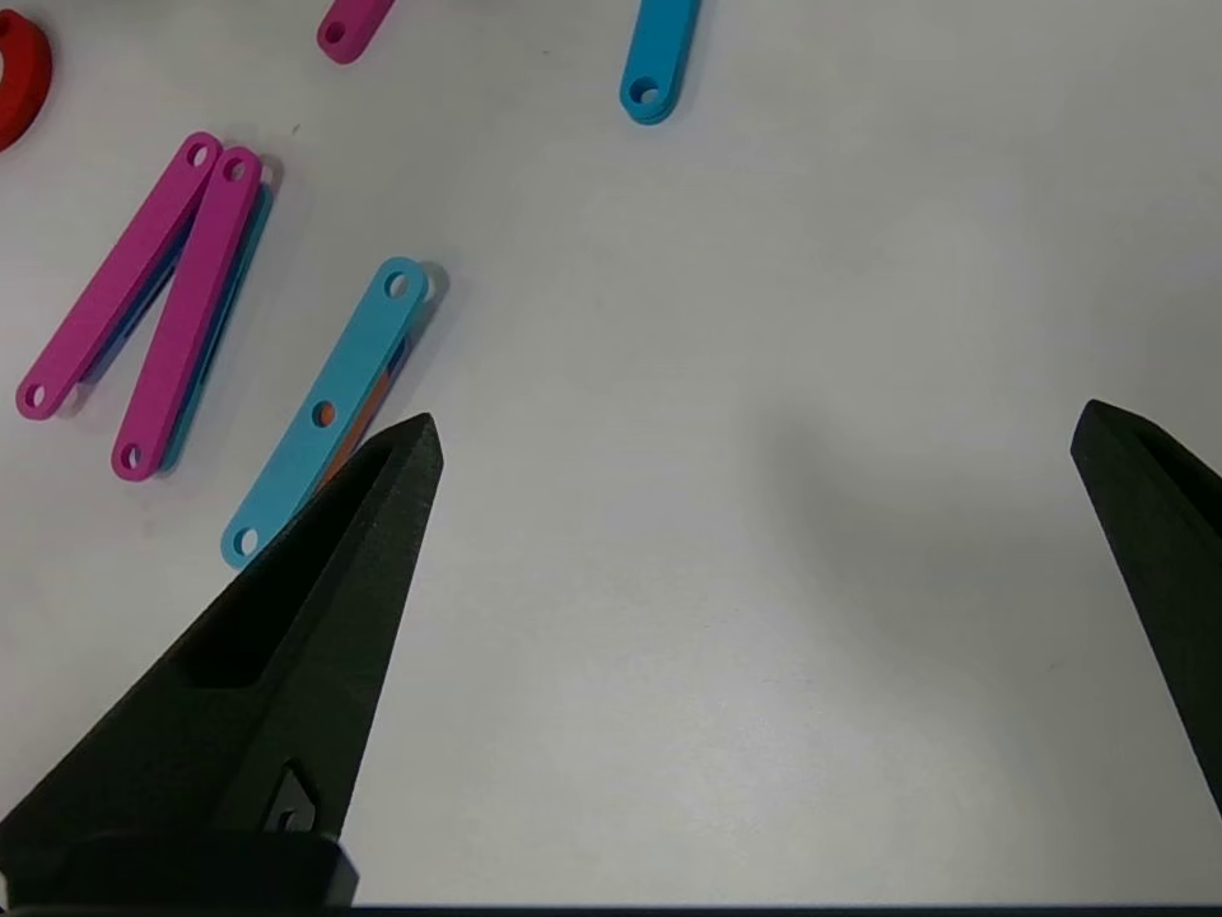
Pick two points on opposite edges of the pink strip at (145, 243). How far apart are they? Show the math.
Physical span ~ 12.9 cm
Endpoints: (28, 417), (216, 138)
Span in pixels = sqrt((216 - 28)**2 + (417 - 138)**2) = 336 px
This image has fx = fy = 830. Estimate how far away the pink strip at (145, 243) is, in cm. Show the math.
Depth = focal length * physical span / span in pixels = 830 * 12.9 / 336 = 31.9 cm
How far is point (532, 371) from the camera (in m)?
0.271
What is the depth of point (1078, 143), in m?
0.238
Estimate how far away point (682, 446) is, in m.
0.253
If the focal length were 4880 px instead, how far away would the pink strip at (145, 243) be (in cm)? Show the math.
Depth = focal length * physical span / span in pixels = 4880 * 12.9 / 336 = 187.4 cm
